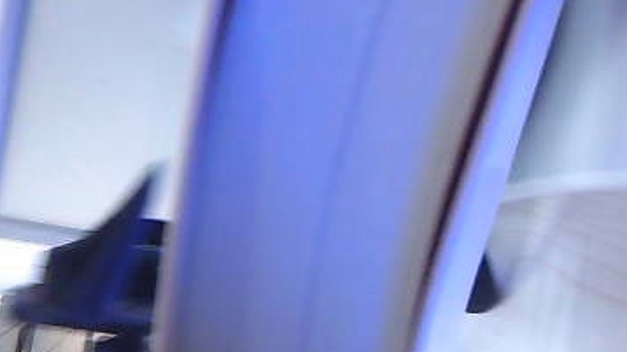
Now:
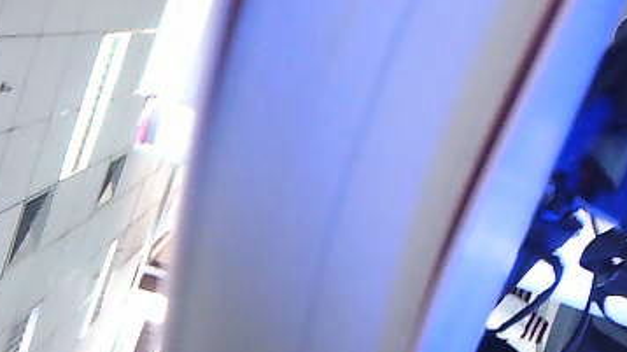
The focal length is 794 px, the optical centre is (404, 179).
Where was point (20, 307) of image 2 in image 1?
out of view
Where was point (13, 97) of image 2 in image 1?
out of view
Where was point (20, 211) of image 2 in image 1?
out of view
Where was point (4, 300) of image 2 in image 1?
out of view
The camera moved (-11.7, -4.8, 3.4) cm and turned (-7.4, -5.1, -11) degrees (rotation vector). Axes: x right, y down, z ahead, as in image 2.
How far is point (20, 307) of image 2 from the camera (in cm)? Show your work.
Match in image 1: out of view, so can't triangulate
Depth: about 519.4 cm
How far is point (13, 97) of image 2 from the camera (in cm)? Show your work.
Match in image 1: out of view, so can't triangulate
Depth: about 399.2 cm
